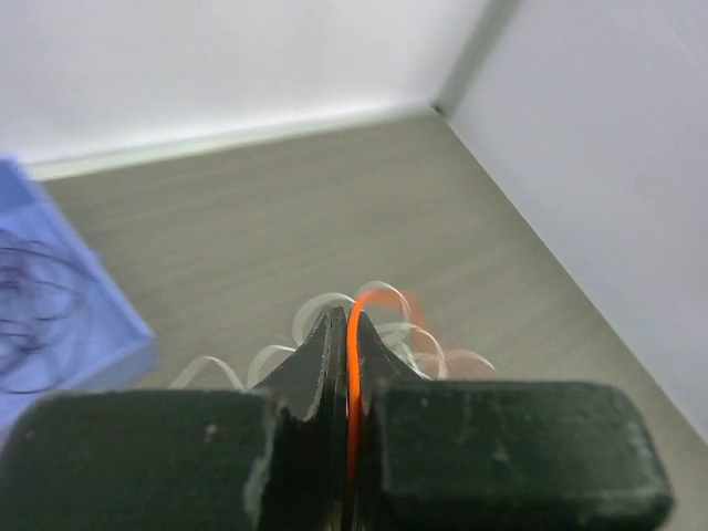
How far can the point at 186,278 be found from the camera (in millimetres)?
449

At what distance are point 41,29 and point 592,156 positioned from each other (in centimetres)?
64.7

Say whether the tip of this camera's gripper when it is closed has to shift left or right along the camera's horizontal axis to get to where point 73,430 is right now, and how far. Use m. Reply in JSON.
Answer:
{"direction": "left", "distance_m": 0.018}

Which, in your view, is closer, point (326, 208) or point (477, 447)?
point (477, 447)

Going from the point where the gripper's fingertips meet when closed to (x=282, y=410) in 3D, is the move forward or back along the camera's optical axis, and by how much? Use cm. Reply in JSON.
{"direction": "back", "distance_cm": 11.1}

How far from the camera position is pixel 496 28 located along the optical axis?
0.652m

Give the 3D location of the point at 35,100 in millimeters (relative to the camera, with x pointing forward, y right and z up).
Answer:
(431, -320, 168)

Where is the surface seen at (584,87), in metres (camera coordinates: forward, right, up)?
(0.579, 0.309, 0.242)

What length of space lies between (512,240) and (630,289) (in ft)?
0.565

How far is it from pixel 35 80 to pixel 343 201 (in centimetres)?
34.5

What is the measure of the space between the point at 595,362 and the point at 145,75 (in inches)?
25.01

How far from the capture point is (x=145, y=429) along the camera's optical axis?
32 millimetres

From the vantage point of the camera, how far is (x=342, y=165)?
0.606 meters

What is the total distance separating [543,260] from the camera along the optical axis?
62.5 centimetres

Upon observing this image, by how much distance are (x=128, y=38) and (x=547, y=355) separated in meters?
0.582

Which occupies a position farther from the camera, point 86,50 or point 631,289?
point 631,289

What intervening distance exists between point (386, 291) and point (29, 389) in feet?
1.157

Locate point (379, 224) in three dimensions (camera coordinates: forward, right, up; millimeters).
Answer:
(569, 33, 57)

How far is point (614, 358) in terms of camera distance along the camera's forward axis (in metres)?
0.566

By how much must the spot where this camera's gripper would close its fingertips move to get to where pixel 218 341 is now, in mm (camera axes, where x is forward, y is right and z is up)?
(276, -130, -54)

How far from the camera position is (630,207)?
1.882 feet

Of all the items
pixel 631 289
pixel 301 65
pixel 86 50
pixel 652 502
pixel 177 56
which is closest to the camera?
pixel 652 502

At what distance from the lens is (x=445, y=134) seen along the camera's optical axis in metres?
0.718

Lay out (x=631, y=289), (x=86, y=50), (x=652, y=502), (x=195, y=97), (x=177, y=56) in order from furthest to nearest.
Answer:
(x=631, y=289)
(x=195, y=97)
(x=177, y=56)
(x=86, y=50)
(x=652, y=502)

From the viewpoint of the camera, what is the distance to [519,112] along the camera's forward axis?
66.7cm

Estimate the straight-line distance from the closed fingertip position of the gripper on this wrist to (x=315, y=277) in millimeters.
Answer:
350

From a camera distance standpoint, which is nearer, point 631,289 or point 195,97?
point 195,97
